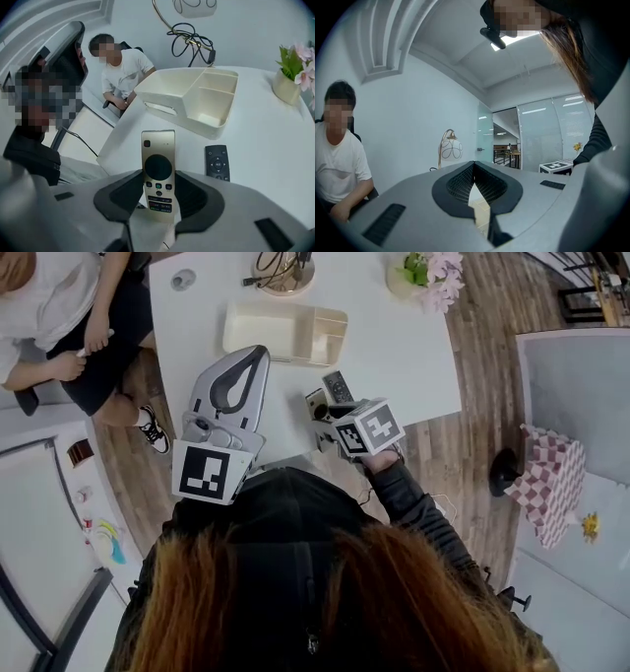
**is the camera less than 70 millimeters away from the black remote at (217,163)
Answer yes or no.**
No

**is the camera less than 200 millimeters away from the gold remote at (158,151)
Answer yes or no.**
Yes

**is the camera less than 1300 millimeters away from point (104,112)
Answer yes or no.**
Yes

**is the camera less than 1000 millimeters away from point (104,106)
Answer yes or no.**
Yes

